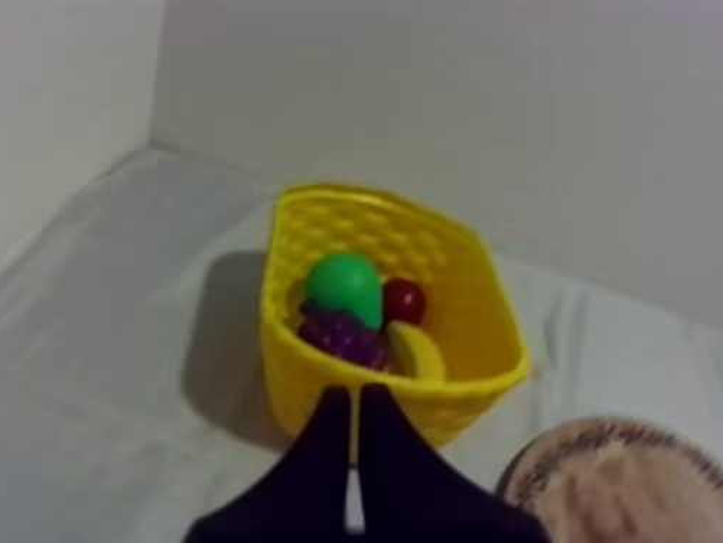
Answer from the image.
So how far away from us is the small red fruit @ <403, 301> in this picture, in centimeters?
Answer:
Roughly 51.2 centimeters.
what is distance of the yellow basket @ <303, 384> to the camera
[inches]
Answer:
Estimated at 13.5 inches.
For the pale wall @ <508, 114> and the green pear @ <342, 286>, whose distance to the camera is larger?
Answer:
The more distant is the pale wall.
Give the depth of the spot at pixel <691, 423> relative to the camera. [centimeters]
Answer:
Somewhere near 51.5 centimeters.
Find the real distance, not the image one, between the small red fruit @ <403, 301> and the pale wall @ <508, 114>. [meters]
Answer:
~0.276 meters
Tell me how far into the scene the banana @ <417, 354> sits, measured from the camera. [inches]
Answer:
17.6 inches from the camera.
